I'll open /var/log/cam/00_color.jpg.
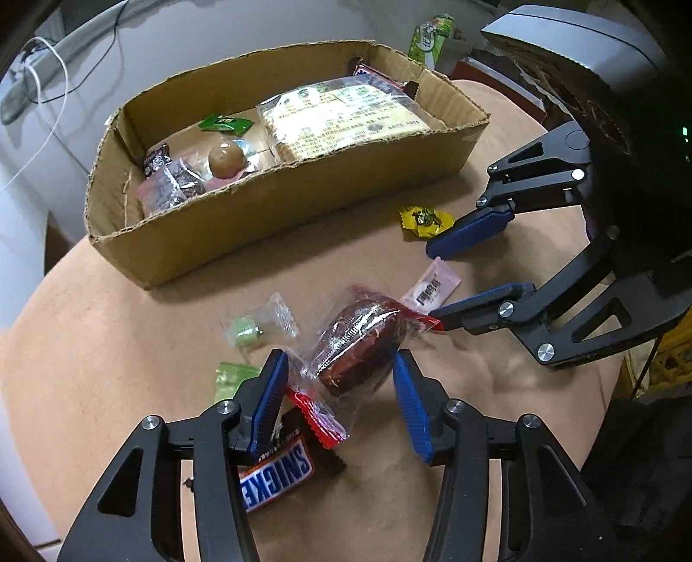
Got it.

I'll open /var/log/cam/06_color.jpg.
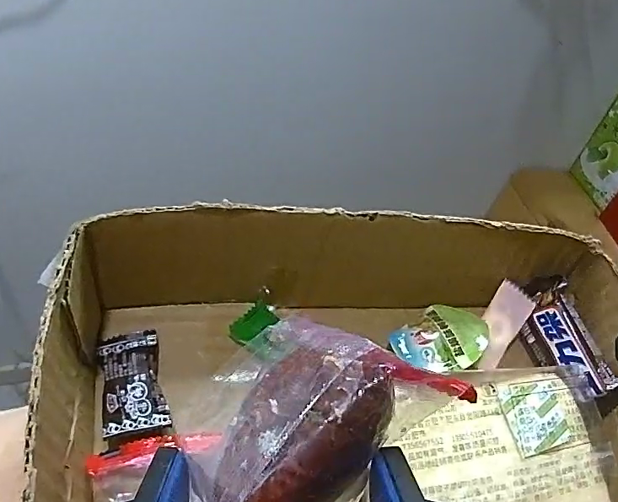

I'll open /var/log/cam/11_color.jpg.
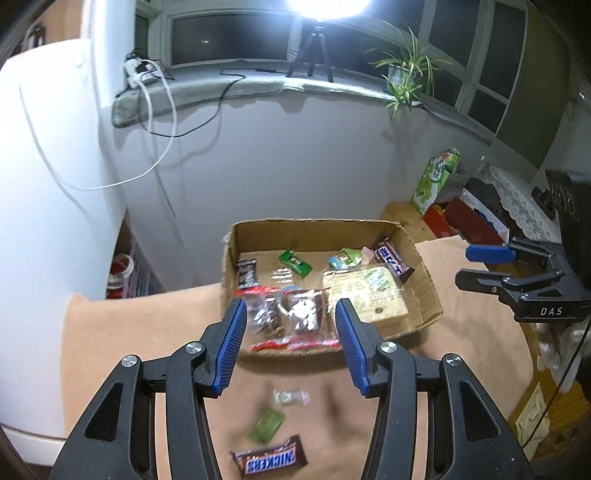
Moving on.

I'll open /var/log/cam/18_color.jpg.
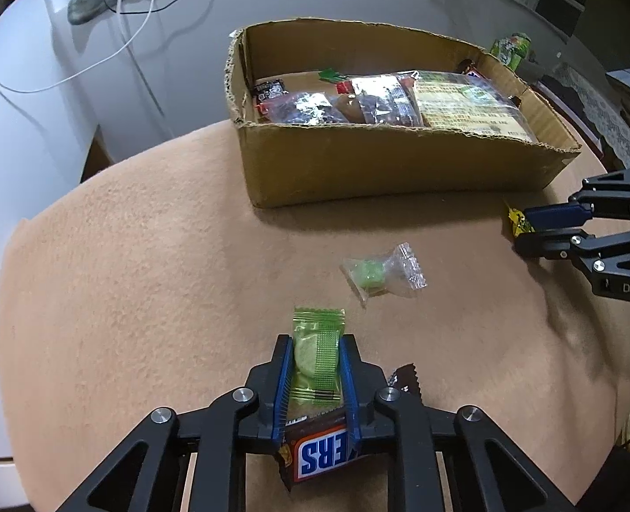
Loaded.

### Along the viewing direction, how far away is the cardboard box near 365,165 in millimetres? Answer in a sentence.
The cardboard box near 365,165 sits about 122 mm away.

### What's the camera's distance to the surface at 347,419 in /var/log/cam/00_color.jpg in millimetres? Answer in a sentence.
It's 105 mm away.

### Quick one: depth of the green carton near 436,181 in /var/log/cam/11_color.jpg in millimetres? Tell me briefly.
Roughly 751 mm from the viewpoint.

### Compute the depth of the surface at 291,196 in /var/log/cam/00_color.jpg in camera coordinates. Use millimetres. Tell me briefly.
121 mm, roughly.

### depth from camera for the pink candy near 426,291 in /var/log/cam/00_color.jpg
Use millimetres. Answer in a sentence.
That's 150 mm.

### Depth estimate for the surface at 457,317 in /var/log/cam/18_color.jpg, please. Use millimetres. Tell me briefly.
128 mm or so.

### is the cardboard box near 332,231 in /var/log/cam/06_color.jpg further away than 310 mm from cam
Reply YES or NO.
NO.

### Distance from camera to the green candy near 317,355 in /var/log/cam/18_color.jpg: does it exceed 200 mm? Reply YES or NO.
NO.

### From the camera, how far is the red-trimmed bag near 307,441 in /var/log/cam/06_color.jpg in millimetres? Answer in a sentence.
I'd estimate 98 mm.

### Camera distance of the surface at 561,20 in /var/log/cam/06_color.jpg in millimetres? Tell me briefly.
Maybe 589 mm.

